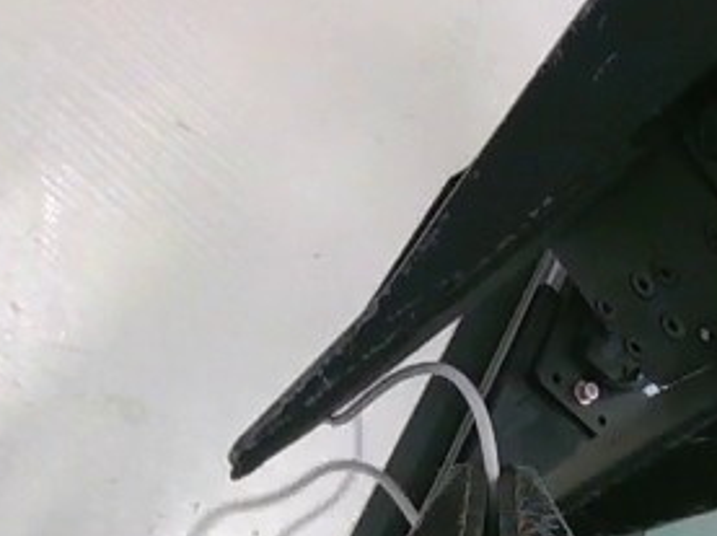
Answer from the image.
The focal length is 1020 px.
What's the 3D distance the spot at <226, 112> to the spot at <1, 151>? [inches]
4.1
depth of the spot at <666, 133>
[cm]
15.6
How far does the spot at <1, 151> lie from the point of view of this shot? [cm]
42.7
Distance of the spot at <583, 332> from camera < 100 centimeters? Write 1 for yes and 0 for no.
1
